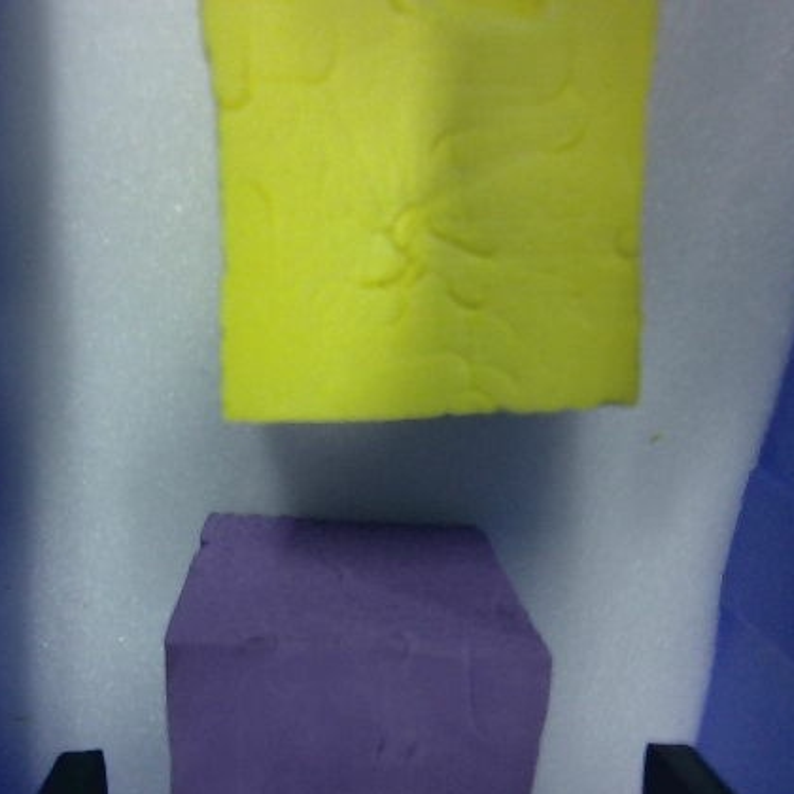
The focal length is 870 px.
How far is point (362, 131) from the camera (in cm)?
11.7
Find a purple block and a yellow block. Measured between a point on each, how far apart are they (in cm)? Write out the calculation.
Purple block: at (352, 719), depth ≈ 14.2 cm
Yellow block: at (428, 210), depth ≈ 11.9 cm
Offset across the image ≈ 7.7 cm
Depth offset = 14.2 - 11.9 = 2.3 cm
Distance = √(offset across the image² + depth offset²) = √(7.7² + 2.3²) = 8.0 cm
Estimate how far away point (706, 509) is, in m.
0.19
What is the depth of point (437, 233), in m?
0.12
